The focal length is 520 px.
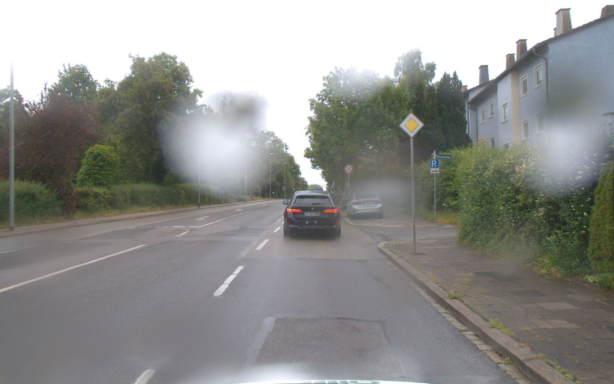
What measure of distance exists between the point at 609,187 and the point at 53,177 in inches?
1074

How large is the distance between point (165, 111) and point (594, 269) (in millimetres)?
42072

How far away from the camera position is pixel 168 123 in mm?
45726

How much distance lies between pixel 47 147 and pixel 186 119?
2657 centimetres

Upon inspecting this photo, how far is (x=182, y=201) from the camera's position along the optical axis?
53.3 metres

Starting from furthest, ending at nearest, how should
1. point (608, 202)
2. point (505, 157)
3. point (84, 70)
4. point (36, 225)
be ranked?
1. point (84, 70)
2. point (36, 225)
3. point (505, 157)
4. point (608, 202)

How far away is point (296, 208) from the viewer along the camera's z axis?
626 inches

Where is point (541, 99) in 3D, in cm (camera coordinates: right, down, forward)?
(1361, -508, 3066)

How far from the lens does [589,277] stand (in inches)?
304

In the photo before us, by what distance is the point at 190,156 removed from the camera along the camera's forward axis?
49221 millimetres

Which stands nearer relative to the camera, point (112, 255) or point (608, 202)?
point (608, 202)

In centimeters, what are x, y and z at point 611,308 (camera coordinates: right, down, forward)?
(351, 133, 605)

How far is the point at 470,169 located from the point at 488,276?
5.40 metres

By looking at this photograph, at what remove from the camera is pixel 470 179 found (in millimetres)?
13554

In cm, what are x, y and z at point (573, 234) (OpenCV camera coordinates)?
(428, 70, 843)

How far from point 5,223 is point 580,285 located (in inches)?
886

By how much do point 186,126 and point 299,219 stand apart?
3619 centimetres

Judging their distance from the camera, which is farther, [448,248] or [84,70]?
[84,70]

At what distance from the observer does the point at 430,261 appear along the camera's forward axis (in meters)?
10.0

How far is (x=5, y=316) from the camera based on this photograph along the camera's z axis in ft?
19.7

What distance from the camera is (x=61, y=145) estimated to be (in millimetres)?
28307

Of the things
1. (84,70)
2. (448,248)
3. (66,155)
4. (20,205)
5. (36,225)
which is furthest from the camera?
(84,70)

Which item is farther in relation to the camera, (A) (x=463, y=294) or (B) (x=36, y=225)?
(B) (x=36, y=225)
